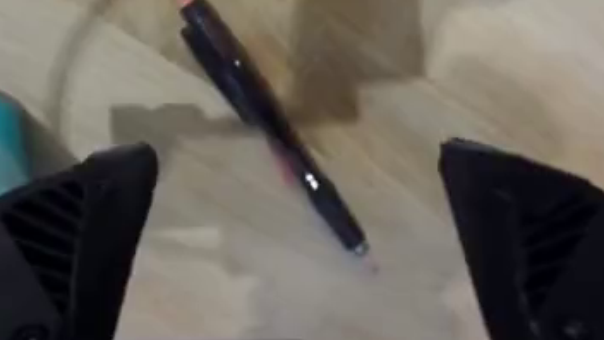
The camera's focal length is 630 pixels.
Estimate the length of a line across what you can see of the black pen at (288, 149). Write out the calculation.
True size: about 14.5 cm
Edges: (182, 0), (370, 264)
Size in pixels = sqrt((370 - 182)^2 + (264 - 0)^2) = 324 px
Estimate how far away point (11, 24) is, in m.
0.251
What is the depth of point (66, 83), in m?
0.258
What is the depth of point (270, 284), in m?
0.287
